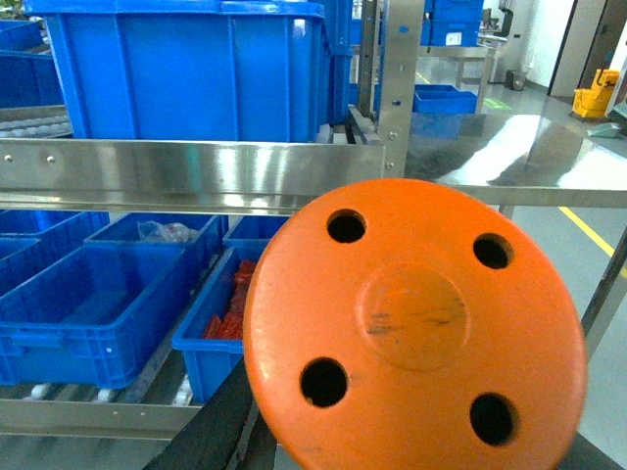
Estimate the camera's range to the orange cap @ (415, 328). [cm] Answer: About 7.5 centimetres.
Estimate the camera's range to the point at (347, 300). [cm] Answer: About 7.8 centimetres.
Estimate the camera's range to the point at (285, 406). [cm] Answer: About 7.0 centimetres.
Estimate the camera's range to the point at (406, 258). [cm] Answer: About 8.1 centimetres.
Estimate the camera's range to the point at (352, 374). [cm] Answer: About 7.2 centimetres.
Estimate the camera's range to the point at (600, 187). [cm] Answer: About 74.5 centimetres.
